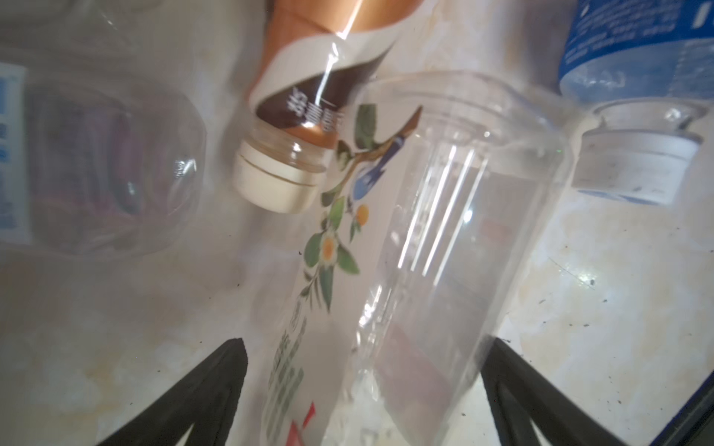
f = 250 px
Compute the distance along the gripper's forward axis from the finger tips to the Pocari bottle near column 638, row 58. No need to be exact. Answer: ~0.03 meters
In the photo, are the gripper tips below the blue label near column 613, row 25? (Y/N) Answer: Y
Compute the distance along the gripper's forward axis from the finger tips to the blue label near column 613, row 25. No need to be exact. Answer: ~0.04 meters
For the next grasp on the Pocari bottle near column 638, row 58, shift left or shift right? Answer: right
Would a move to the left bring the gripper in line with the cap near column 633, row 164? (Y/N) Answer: N
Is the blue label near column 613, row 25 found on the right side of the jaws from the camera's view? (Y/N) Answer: Y
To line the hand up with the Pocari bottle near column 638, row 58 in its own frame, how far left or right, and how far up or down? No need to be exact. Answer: 0.09 meters to the right, then 0.09 meters up
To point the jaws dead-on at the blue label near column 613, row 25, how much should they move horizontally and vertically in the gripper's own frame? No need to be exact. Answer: 0.09 meters to the right, then 0.10 meters up
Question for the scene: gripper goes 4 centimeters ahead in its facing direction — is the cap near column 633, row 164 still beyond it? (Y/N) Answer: N
